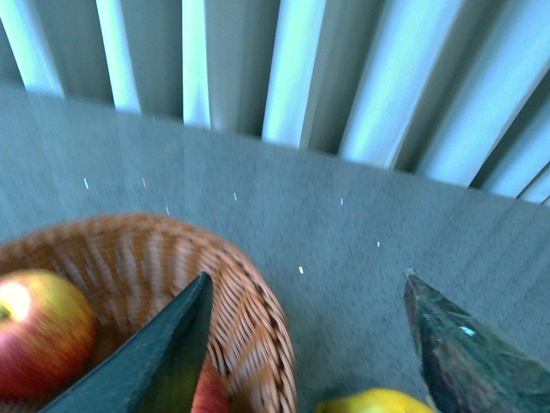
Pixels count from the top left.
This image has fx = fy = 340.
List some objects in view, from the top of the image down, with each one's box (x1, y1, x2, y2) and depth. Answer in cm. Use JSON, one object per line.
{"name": "brown wicker basket", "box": [0, 213, 296, 413], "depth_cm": 28.1}
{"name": "red apple", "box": [0, 269, 95, 400], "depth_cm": 18.9}
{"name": "red apple", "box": [191, 357, 229, 413], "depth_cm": 17.7}

